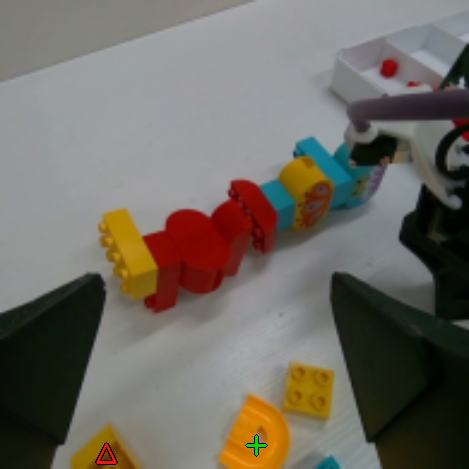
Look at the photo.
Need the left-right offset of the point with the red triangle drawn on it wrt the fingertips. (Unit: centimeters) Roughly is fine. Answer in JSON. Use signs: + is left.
{"left_cm": 7}

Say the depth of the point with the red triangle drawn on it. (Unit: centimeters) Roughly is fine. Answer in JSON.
{"answer_cm": 24}

